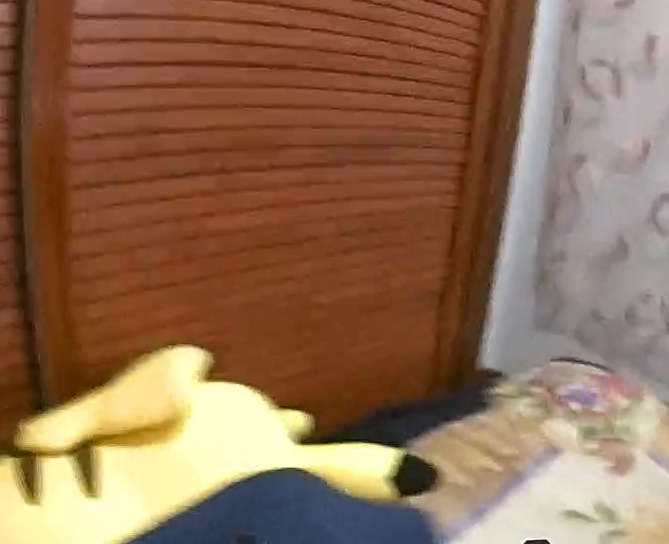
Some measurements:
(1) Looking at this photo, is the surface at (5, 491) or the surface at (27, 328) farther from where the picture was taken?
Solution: The surface at (27, 328)
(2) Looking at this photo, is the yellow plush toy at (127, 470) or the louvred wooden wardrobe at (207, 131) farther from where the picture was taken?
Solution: The louvred wooden wardrobe
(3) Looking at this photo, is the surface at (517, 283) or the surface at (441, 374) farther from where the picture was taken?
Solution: The surface at (517, 283)
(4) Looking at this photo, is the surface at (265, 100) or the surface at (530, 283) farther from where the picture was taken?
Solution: The surface at (530, 283)
